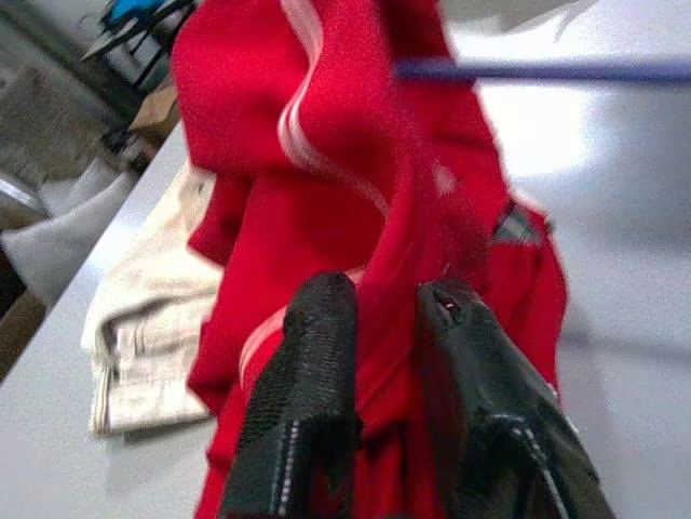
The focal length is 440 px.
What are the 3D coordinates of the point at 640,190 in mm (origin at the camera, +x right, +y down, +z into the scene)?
(146, -35, 216)

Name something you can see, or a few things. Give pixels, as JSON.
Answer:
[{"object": "red fabric", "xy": [356, 161]}]

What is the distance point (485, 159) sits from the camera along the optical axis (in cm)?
15.5

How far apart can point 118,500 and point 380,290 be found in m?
0.332

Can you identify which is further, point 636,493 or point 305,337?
point 636,493

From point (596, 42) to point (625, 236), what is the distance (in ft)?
0.500

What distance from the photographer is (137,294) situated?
1.154ft

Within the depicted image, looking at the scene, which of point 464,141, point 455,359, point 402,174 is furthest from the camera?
point 464,141

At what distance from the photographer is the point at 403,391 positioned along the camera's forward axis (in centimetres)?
9.3

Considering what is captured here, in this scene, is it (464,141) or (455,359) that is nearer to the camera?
(455,359)

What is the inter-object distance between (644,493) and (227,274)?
6.95 inches

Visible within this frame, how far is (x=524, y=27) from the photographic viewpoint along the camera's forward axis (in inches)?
12.91

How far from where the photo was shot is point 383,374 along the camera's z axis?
94 mm

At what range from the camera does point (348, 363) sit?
0.217ft

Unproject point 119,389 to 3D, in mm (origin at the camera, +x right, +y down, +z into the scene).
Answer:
(-170, 97, 324)

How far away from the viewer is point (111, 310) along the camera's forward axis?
340mm

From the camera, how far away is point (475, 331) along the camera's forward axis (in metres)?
0.070

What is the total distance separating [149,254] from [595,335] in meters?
0.349
